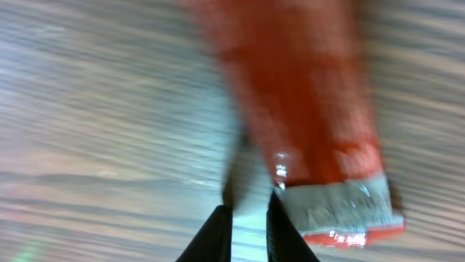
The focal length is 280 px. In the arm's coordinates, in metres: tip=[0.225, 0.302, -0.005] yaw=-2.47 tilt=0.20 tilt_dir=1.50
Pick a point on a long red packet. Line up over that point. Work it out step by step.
Long red packet: pixel (273, 9)
Going straight down, the gripper lands at: (252, 210)
Offset right in the image ~ 0.004 m
Offset up in the image ~ 0.068 m
Image right, in the arm's axes = (cos(yaw), sin(yaw)) = (cos(-2.47), sin(-2.47)) = (-0.783, -0.622)
Image up, in the arm's axes = (-sin(yaw), cos(yaw)) = (0.622, -0.783)
Move = offset right * image right + offset up * image up = 0.004 * (-0.783, -0.622) + 0.068 * (0.622, -0.783) = (0.039, -0.056) m
Goal = tip + move = (0.225, 0.302) + (0.039, -0.056) = (0.264, 0.246) m
Distance to move = sqrt(0.039**2 + (-0.056)**2) = 0.068 m
Lined up before moving (within 0.02 m)? 0.068 >= 0.02, so no
